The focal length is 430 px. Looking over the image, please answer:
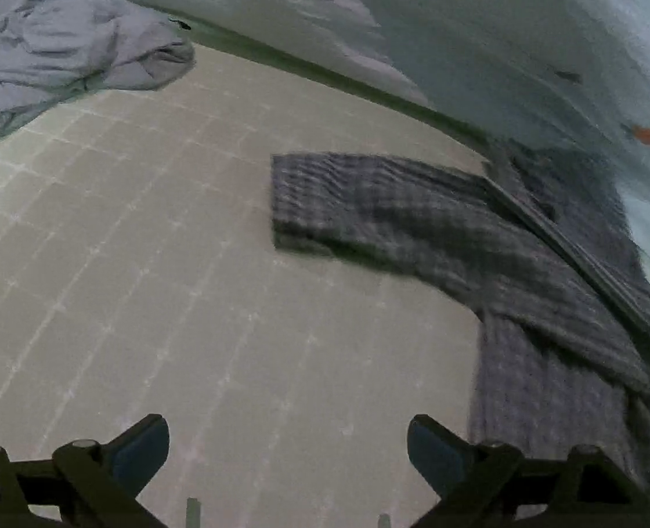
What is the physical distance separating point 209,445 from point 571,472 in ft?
0.590

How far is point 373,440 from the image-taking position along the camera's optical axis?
0.231 meters

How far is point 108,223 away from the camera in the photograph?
0.271 metres

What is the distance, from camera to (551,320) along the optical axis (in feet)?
0.927

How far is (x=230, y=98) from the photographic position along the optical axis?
401mm

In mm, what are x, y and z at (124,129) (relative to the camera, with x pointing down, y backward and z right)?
(-121, -335, -170)

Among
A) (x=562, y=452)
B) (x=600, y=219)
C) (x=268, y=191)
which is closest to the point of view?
(x=562, y=452)

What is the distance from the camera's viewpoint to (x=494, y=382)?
26.5 centimetres

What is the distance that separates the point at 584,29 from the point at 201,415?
483mm

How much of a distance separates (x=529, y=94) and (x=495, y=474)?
447mm

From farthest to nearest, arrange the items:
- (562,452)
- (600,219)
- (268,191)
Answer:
(600,219), (268,191), (562,452)

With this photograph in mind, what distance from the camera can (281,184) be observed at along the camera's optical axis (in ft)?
1.010

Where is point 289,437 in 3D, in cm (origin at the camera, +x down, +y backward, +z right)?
(9.3, -22.0, -1.9)

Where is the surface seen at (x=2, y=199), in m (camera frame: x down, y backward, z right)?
(-0.056, -0.257, -0.239)

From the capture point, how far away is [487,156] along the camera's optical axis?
46.7cm

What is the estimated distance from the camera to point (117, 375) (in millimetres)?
213

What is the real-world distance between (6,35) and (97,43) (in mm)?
142

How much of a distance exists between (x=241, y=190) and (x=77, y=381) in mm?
184

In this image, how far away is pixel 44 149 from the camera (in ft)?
0.976

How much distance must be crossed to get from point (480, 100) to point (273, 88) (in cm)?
22.6

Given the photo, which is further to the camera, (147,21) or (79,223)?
(147,21)

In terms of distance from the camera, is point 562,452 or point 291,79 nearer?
point 562,452
